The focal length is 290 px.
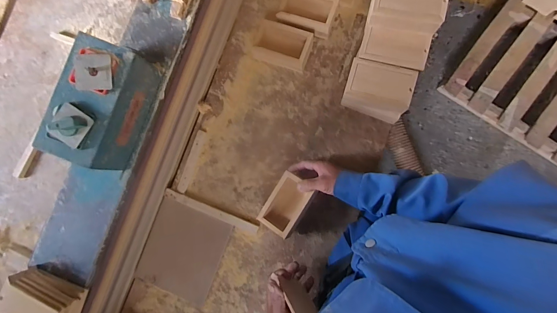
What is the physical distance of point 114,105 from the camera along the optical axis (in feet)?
1.531

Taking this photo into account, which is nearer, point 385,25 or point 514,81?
point 385,25

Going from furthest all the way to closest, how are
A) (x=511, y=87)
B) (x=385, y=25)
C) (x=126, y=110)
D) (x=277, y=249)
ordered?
(x=511, y=87)
(x=277, y=249)
(x=385, y=25)
(x=126, y=110)

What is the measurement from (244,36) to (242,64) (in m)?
0.070

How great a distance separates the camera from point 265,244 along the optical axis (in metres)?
0.662

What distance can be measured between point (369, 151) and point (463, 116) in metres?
1.034

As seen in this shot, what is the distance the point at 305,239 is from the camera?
0.654 metres

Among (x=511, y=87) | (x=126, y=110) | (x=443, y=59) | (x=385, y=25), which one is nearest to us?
(x=126, y=110)

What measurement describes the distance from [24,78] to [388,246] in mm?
930

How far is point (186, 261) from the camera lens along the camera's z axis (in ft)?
2.234

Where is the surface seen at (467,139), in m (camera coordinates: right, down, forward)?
(0.927, -0.084, 1.406)

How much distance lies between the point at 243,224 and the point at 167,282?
0.231 metres

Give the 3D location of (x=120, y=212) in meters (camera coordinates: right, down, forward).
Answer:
(-0.307, 0.108, 0.557)

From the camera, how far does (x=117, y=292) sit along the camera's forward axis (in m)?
0.660

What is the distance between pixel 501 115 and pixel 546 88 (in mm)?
204

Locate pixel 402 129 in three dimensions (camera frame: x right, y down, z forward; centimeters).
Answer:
(59.0, -12.6, 136.3)

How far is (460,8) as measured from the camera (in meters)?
1.444

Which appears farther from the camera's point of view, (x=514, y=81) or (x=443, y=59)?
(x=443, y=59)

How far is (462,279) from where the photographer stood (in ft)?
0.820

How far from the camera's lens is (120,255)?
2.036 ft

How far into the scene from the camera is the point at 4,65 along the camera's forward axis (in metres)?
0.738

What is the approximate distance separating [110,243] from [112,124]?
24.3 cm

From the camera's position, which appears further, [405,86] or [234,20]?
[234,20]
